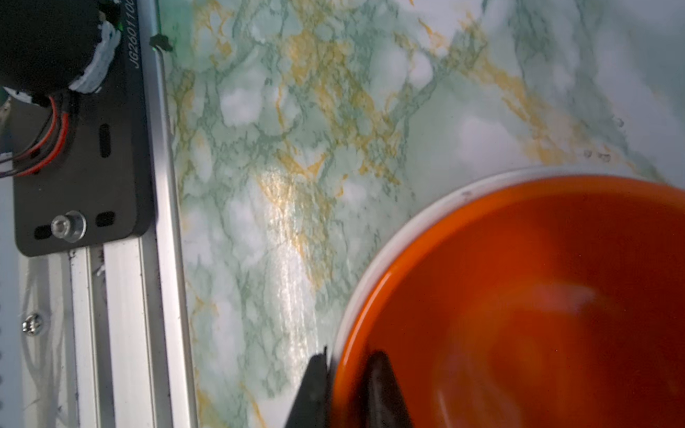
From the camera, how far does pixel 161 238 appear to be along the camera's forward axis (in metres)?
0.167

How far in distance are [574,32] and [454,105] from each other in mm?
57

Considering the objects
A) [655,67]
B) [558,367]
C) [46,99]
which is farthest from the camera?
[46,99]

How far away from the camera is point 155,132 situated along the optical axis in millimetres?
169

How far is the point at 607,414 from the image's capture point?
0.116 m

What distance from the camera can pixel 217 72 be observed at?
168 millimetres

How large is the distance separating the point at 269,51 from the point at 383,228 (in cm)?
9.7

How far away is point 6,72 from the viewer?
0.133 metres

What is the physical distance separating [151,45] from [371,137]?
12.1cm

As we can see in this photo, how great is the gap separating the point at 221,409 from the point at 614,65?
8.52 inches

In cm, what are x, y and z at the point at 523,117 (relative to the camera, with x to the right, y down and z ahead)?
(7.6, -3.8, 14.6)

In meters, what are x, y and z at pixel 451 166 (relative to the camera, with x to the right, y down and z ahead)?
(0.047, -0.020, 0.150)

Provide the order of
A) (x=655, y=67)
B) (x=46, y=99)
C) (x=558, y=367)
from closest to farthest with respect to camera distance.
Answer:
(x=558, y=367) < (x=655, y=67) < (x=46, y=99)

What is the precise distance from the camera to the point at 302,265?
0.522 ft

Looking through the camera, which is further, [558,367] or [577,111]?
[577,111]

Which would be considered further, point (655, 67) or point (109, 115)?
point (109, 115)

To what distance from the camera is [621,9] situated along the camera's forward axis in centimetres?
14.1

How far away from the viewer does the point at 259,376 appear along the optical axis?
0.162m

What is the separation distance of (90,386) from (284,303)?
0.335 feet

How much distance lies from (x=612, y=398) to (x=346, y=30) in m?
0.162

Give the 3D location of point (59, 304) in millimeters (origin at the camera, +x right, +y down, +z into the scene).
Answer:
(-139, 41, 174)

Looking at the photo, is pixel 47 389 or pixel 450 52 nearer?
pixel 450 52

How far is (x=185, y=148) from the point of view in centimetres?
16.9
